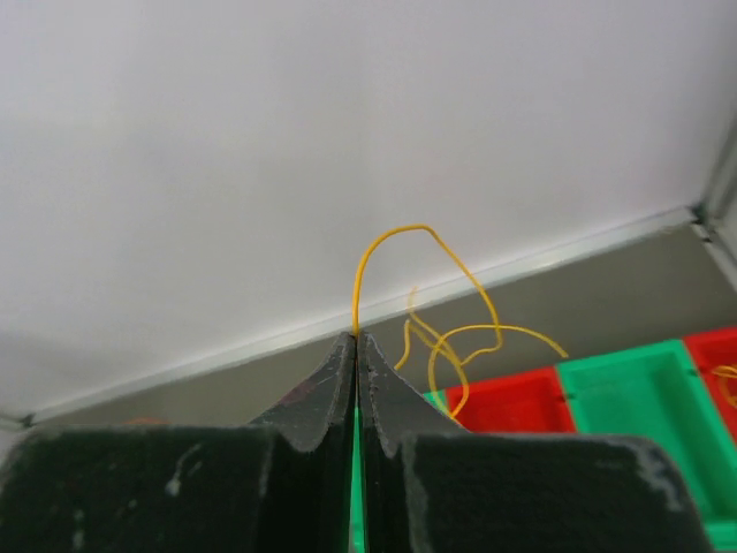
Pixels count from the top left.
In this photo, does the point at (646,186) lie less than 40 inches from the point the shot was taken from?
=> yes
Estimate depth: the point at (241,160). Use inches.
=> about 17.2 inches
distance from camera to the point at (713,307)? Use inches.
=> about 20.5 inches
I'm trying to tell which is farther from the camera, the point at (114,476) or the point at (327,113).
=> the point at (327,113)
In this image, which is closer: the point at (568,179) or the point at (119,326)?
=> the point at (568,179)
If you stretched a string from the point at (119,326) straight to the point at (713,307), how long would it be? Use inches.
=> about 30.6 inches
